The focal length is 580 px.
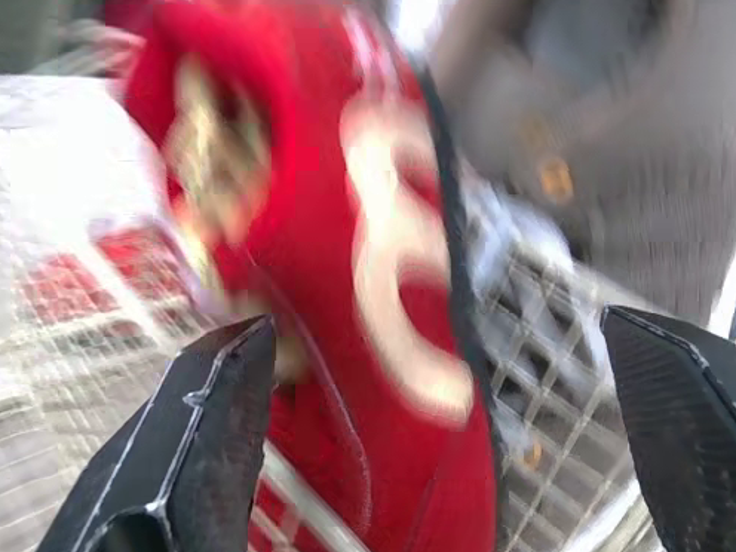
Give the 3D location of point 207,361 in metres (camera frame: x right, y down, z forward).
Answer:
(-0.022, 0.011, 0.078)

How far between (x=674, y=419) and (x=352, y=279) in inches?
2.06

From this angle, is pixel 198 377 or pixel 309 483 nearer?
pixel 198 377

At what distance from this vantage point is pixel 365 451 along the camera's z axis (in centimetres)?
10.5

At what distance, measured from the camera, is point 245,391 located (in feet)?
0.28

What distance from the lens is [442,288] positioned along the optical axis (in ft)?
0.34

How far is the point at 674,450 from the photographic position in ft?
0.25

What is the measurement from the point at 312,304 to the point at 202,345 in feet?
0.07

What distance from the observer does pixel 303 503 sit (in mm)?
103

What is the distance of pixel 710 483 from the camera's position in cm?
6.8

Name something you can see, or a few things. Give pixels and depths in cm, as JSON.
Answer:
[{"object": "small red shoe", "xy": [361, 250], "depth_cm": 9.8}]

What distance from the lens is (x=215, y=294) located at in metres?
0.11

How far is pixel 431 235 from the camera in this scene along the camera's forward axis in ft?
0.34

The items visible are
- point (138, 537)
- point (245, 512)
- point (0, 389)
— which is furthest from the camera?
point (0, 389)

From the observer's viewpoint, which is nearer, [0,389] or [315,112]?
[315,112]

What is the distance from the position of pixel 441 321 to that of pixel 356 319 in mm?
15

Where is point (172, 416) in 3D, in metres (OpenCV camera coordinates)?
(-0.023, 0.016, 0.069)
